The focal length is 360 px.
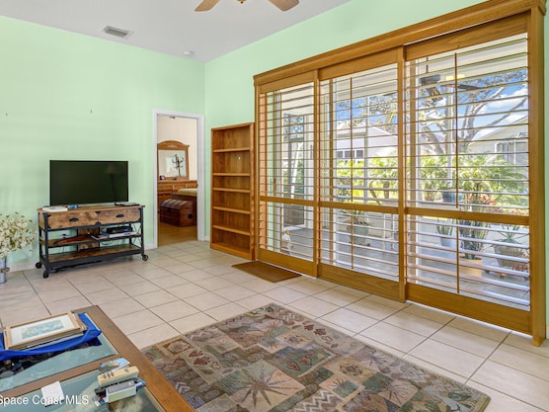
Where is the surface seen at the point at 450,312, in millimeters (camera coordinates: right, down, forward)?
(1535, 929, 3166)

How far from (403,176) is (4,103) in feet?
15.5

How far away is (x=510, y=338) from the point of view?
9.00ft

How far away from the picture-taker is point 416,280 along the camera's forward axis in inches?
133

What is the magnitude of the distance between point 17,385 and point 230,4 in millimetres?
4014

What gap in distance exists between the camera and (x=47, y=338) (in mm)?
1715

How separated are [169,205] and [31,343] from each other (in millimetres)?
6867

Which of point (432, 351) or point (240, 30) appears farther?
point (240, 30)

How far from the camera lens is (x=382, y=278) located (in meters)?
3.65

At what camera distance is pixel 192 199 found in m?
8.12

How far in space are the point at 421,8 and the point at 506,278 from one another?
2.52 m

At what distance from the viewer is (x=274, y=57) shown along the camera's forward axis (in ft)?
16.4

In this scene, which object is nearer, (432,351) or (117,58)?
(432,351)

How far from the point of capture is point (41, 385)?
142 centimetres

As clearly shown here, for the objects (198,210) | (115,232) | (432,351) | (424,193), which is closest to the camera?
(432,351)

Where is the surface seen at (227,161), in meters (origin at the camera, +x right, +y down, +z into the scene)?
(-0.75, -0.71, 5.80)

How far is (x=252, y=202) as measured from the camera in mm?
5108

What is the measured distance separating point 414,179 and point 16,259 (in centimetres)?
484

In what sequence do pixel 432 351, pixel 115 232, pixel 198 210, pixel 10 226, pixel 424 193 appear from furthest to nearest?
pixel 198 210
pixel 115 232
pixel 10 226
pixel 424 193
pixel 432 351

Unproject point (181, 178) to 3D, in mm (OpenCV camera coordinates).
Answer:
(-2567, -760, 9975)

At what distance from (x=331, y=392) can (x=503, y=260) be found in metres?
1.86

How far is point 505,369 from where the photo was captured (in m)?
2.33

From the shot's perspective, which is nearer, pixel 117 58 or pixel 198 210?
pixel 117 58
